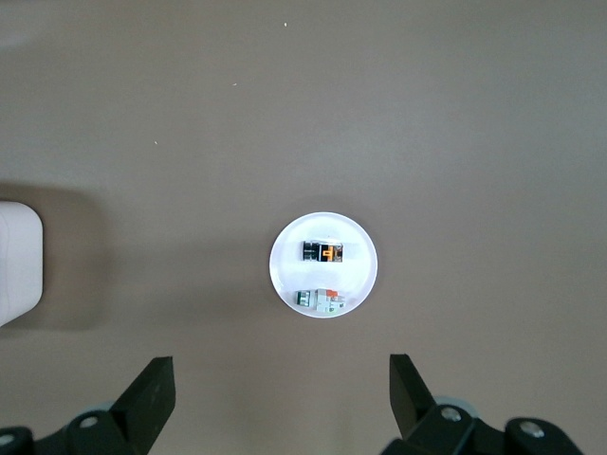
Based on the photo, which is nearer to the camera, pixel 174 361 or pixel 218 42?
pixel 218 42

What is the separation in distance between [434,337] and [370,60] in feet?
1.632

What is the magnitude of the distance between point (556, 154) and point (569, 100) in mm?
93

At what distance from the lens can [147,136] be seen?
62.7 centimetres

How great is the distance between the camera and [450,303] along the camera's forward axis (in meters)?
0.653

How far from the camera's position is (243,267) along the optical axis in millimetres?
649

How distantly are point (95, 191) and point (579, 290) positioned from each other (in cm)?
87.5

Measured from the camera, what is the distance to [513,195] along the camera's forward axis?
631 mm

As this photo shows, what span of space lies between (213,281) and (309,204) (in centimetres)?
21.8

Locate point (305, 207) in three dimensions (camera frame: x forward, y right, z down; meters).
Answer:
(0.637, 0.001, -0.038)

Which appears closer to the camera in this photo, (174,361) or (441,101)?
(441,101)

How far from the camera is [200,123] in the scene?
624 millimetres

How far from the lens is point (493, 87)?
613 millimetres

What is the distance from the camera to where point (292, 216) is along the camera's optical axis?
0.639 m

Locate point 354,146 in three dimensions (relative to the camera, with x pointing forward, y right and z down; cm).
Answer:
(62.5, 8.3, -14.1)

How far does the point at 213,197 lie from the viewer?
637mm

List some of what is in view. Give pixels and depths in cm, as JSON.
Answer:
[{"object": "orange switch", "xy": [322, 250], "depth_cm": 61.8}, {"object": "green cap", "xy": [318, 300], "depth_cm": 63.0}, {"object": "white box", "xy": [14, 261], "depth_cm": 55.2}, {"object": "small pink plate", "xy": [356, 270], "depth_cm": 64.3}]
